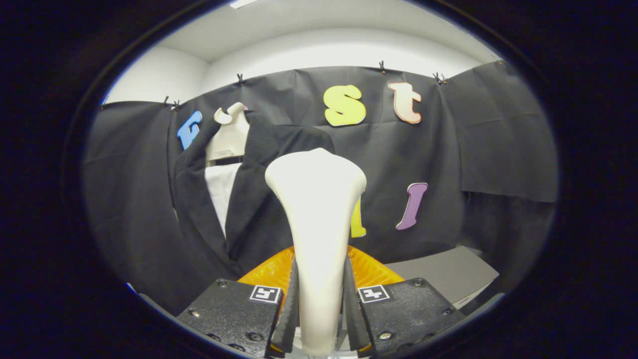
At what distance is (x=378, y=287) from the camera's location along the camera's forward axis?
0.064 meters

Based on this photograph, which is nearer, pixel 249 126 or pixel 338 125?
pixel 249 126

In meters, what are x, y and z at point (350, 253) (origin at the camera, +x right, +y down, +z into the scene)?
(0.022, 0.067, 0.121)

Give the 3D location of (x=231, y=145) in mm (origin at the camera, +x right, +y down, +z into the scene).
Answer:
(-184, -85, 275)

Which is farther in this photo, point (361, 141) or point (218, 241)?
point (361, 141)

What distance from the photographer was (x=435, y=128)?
0.649 meters

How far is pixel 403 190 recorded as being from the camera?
72.4 centimetres

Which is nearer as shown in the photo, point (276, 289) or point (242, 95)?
point (276, 289)

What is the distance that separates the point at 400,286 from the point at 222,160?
349 mm

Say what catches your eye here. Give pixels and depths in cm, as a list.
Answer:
- garment steamer (317, 219): 12.0 cm
- white shirt (222, 191): 26.8 cm
- dark jacket (249, 199): 25.2 cm
- pale mannequin bust (230, 134): 27.6 cm

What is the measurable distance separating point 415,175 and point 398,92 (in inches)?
20.11

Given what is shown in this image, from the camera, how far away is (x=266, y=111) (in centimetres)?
70.7

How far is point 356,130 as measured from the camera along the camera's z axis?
0.696 meters

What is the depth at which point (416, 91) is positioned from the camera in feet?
2.045

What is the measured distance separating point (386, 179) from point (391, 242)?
0.421 metres

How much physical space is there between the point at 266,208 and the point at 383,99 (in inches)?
30.91

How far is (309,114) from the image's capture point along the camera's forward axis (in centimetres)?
69.7

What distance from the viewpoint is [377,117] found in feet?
2.250
